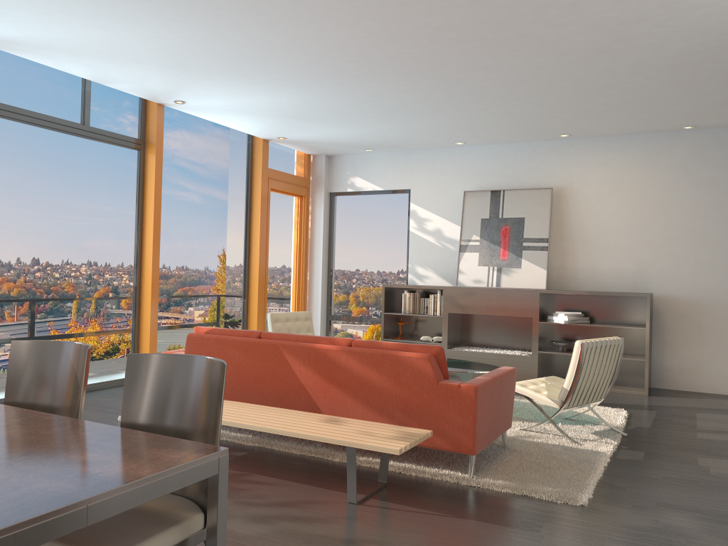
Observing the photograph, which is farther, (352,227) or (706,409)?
(352,227)

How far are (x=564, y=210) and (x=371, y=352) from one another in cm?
508

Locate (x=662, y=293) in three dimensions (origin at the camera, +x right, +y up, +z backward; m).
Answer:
(3.66, -0.32, -7.72)

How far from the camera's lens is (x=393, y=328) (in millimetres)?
8995

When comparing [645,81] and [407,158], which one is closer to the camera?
[645,81]

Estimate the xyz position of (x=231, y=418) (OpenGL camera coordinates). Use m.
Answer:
(-0.84, -0.96, -4.00)

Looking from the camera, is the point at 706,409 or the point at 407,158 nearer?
the point at 706,409

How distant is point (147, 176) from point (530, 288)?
16.0 feet

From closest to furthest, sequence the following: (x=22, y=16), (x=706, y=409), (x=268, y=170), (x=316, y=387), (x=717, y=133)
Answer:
1. (x=316, y=387)
2. (x=22, y=16)
3. (x=706, y=409)
4. (x=717, y=133)
5. (x=268, y=170)

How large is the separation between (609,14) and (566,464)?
3118 millimetres

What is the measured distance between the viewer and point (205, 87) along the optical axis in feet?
21.0

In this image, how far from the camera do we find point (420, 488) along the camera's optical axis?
3830mm

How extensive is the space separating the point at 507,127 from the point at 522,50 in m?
2.68

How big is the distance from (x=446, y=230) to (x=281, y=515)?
6187mm

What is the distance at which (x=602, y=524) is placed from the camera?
11.0ft

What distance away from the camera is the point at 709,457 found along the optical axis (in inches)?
185

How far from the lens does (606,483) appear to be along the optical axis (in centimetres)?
404

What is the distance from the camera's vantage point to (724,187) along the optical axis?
745 cm

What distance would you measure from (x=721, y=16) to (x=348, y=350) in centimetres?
346

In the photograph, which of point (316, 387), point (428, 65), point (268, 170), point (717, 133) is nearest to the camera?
point (316, 387)

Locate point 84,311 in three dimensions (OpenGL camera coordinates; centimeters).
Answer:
(-288, -45, -650)

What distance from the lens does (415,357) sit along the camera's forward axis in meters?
3.97

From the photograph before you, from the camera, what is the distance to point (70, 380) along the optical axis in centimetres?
267
